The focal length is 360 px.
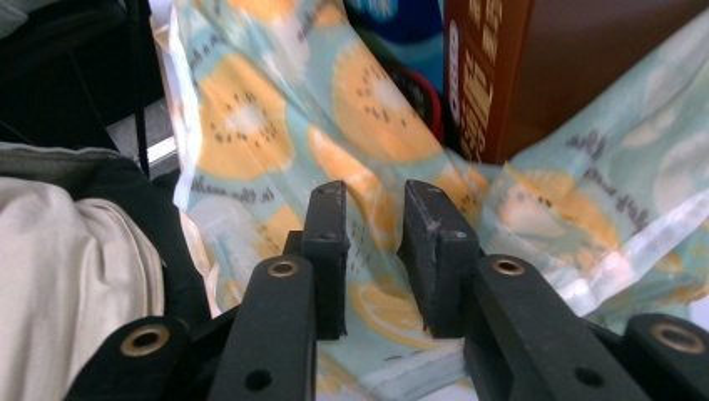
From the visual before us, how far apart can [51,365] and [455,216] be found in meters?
0.233

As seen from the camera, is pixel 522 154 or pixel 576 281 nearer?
pixel 576 281

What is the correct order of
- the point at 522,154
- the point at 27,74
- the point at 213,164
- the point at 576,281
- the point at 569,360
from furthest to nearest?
1. the point at 27,74
2. the point at 213,164
3. the point at 522,154
4. the point at 576,281
5. the point at 569,360

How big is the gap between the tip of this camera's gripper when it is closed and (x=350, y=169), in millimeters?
21

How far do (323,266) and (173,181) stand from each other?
36.1 centimetres

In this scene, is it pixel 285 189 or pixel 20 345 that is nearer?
pixel 285 189

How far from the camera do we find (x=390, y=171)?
117mm

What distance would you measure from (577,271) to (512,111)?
0.046 m

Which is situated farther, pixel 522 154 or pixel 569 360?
pixel 522 154

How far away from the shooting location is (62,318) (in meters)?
0.207

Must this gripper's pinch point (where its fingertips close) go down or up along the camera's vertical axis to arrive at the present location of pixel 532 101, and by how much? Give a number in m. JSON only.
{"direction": "up", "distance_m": 0.034}

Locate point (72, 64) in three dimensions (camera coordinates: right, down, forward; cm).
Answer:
(-30.1, -14.6, 38.7)

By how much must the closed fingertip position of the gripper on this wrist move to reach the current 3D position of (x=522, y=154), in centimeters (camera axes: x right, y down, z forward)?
(4.4, -2.1, 0.1)

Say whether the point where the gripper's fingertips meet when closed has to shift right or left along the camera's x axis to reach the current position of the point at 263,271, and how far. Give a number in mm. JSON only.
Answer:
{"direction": "left", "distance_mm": 26}

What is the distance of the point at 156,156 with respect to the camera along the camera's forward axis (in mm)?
1247

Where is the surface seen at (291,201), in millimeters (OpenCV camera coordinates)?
(-20, 0, 121)

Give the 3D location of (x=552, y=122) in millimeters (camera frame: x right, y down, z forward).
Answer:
(59, -23, 108)

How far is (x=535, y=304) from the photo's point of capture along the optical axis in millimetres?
61

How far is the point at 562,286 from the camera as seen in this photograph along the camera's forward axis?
0.081 m

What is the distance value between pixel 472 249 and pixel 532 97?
0.051 meters

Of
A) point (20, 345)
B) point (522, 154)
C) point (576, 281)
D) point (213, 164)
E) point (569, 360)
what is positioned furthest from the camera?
point (20, 345)

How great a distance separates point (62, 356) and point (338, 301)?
0.210 m

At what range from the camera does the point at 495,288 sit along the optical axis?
0.066 meters

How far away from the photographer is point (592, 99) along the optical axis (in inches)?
4.06

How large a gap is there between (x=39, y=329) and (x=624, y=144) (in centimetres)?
27.9

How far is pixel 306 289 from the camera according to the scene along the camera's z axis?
65 mm

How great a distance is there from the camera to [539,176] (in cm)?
10.7
